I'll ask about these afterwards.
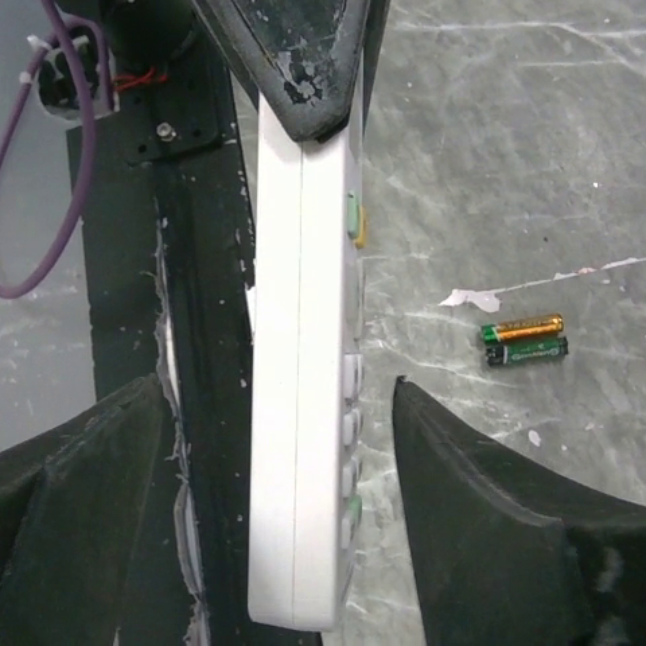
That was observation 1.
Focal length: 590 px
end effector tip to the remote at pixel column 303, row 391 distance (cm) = 3.1
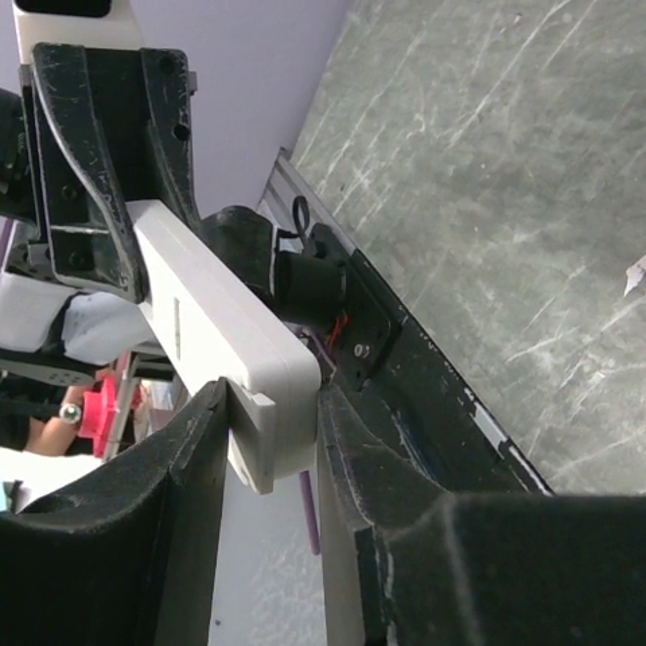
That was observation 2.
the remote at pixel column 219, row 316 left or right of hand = left
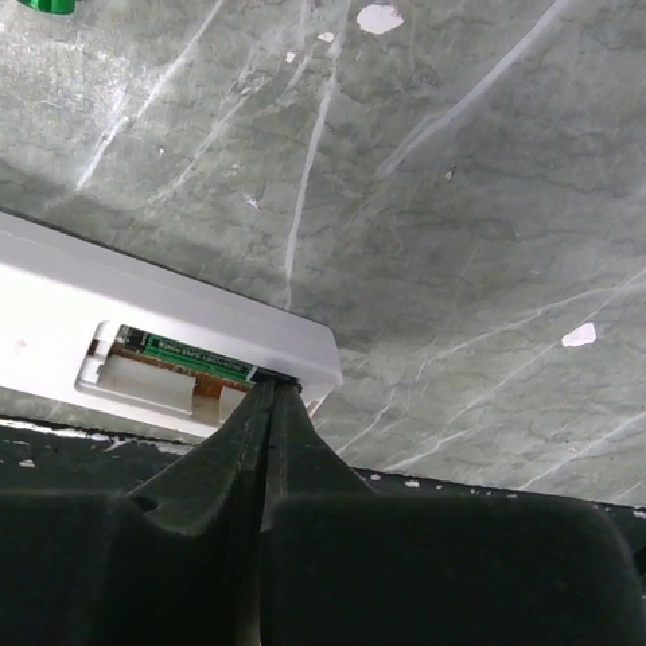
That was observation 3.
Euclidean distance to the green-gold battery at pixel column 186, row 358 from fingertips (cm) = 2.4
